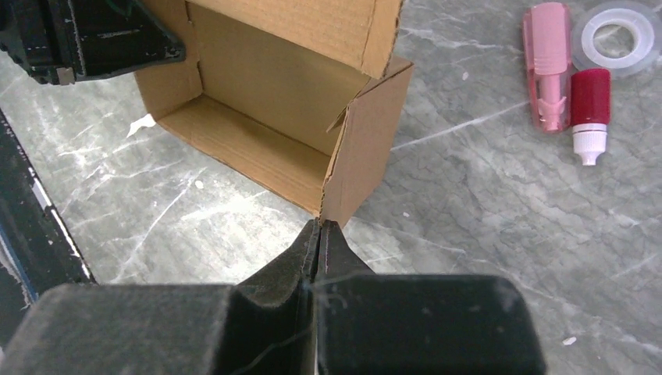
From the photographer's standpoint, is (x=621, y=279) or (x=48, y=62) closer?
(x=48, y=62)

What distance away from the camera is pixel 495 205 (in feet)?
0.756

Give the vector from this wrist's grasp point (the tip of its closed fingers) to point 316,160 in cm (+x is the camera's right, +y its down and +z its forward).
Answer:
(-0.9, -3.7, 9.8)

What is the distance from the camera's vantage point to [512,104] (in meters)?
0.233

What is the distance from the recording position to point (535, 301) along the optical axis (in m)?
0.220

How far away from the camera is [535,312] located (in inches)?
8.64

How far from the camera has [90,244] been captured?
30.7 cm

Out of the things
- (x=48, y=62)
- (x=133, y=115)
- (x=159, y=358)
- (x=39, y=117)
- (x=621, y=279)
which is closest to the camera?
(x=159, y=358)

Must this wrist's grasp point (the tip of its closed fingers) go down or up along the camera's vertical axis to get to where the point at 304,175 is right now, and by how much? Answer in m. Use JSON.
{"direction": "up", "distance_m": 0.026}

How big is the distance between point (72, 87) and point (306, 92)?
0.856 feet

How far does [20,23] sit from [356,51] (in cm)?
16.2

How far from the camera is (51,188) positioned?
0.323 m

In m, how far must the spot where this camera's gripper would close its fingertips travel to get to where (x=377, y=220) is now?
0.105

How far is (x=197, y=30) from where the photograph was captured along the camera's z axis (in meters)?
0.242

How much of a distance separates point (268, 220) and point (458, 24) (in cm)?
20.5

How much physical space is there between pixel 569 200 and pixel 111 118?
1.252 ft

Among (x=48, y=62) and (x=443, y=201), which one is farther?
(x=443, y=201)

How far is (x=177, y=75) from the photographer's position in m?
0.257

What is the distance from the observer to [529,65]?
0.224m

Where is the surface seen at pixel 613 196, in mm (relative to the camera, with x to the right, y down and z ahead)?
(177, 7, 214)

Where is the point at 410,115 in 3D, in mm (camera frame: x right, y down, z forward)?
(54, -52, 249)

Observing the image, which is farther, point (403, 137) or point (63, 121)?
point (63, 121)

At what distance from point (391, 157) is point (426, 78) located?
0.063m

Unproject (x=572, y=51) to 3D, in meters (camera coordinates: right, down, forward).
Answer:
(0.156, -0.089, 0.222)

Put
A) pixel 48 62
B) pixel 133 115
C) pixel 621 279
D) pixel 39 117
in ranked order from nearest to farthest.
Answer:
pixel 48 62 → pixel 621 279 → pixel 133 115 → pixel 39 117

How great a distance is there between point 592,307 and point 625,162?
9.5cm

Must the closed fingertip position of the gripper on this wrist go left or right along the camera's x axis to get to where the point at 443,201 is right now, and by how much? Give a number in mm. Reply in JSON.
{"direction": "right", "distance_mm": 80}
